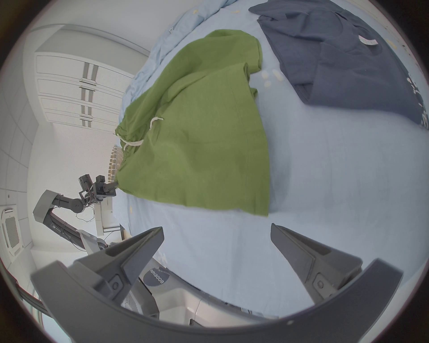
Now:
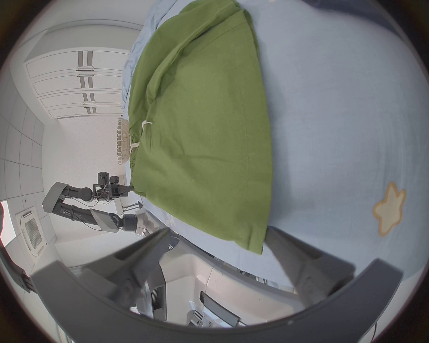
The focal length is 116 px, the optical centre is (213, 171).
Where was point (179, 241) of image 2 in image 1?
[169, 276]
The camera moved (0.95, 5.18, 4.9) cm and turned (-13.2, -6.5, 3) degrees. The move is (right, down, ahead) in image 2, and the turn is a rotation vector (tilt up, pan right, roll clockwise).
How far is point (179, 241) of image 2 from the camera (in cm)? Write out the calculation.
In image 1: (169, 276)
Lens distortion: too large to triangulate
Depth by eye ≈ 24.1 cm
